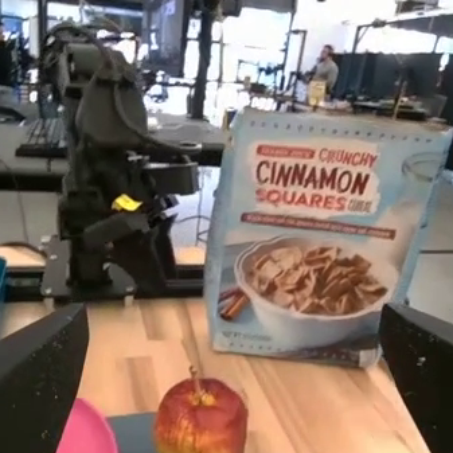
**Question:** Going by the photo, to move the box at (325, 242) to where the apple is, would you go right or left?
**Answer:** left

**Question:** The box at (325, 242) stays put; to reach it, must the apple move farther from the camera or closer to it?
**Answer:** farther

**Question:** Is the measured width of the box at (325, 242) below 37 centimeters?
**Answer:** yep

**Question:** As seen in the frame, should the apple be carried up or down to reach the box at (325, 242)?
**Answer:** up

